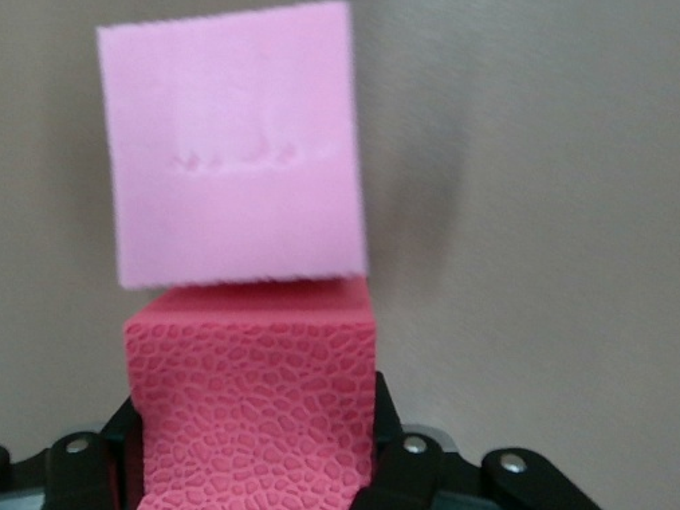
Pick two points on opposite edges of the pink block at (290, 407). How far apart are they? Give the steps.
Actual size ≈ 5.6 cm
Endpoints: (142, 415), (372, 404)
Size in pixels = sqrt((372 - 142)^2 + (415 - 404)^2) = 230 px
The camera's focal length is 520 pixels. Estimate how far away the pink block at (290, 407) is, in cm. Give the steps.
Distance = focal length * actual size / size in pixels = 520 * 5.6 / 230 = 12.7 cm
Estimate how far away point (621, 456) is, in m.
0.18
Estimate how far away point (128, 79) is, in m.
0.12
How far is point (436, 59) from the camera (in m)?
0.17
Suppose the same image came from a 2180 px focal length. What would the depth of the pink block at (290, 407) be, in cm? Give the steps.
Distance = focal length * actual size / size in pixels = 2180 * 5.6 / 230 = 53.1 cm
